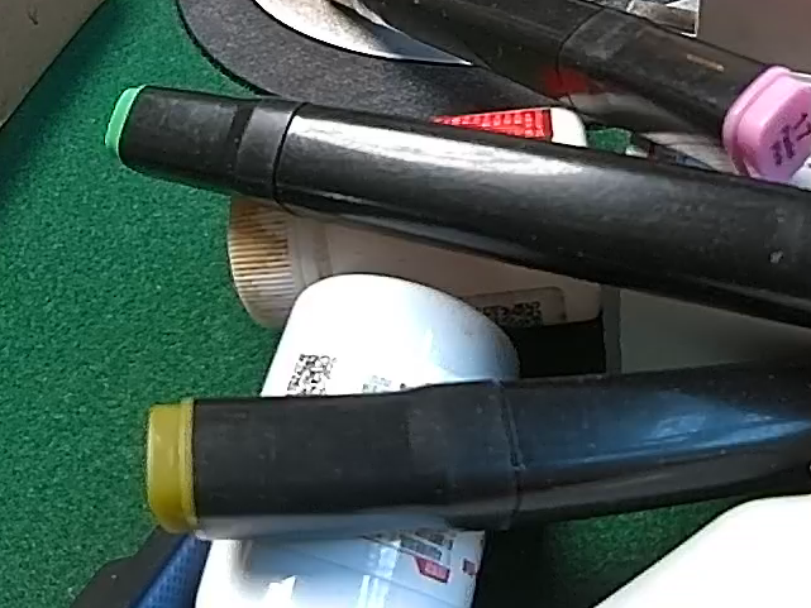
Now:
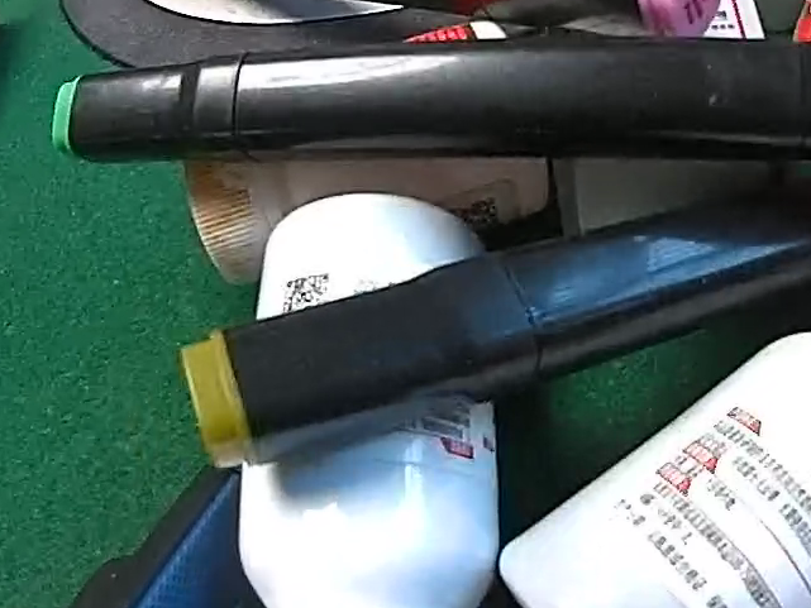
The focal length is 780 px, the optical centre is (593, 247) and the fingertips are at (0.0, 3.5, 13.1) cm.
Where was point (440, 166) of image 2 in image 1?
[483, 263]
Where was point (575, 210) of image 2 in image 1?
[617, 337]
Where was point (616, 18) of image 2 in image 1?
[701, 140]
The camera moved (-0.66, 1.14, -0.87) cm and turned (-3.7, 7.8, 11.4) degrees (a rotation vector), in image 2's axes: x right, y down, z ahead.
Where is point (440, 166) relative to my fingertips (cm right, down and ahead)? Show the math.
In image 1: (483, 263)
Lens distortion: small
Corrected for the turn = (483, 263) rotated by (3.7, -7.8, -11.4) degrees = (373, 245)
Disparity in y = 245 − 166 = 79 px
Pixels from centre = 245 − 247 = -2 px
Depth = (focal length × move down − pixels from centre × move ahead) / disparity = (780 × 1.14 − (-2) × (-0.87)) / 79 = (889.2 − 1.74) / 79 = 887.46 / 79 = 11.2 cm
Right of the camera = (x − centre x) × depth / focal length = (440 − 593) × 11.2 / 780 = -2.2 cm
Down from the camera = (y − centre y) × depth / focal length = (166 − 247) × 11.2 / 780 = -1.2 cm
From the fingertips = (right, down, depth) − fingertips = (-2.2, -1.2, 11.2) − (0.0, 3.5, 13.1) = (-2.2, -4.7, -1.9) cm
Between the fingers? no
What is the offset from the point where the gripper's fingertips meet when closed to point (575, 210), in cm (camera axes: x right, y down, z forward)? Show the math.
In image 1: (617, 337)
Lens distortion: small
Corrected for the turn = (617, 337) rotated by (3.7, -7.8, -11.4) degrees = (524, 291)
Disparity in y = 291 − 210 = 81 px
Pixels from centre = 291 − 247 = 44 px
Depth = (focal length × move down − pixels from centre × move ahead) / disparity = (780 × 1.14 − 44 × (-0.87)) / 81 = (889.2 − (-38.28)) / 81 = 927.48 / 81 = 11.5 cm
Right of the camera = (x − centre x) × depth / focal length = (575 − 593) × 11.5 / 780 = -0.3 cm
Down from the camera = (y − centre y) × depth / focal length = (210 − 247) × 11.5 / 780 = -0.5 cm
From the fingertips = (right, down, depth) − fingertips = (-0.3, -0.5, 11.5) − (0.0, 3.5, 13.1) = (-0.3, -4.0, -1.6) cm
Between the fingers? no
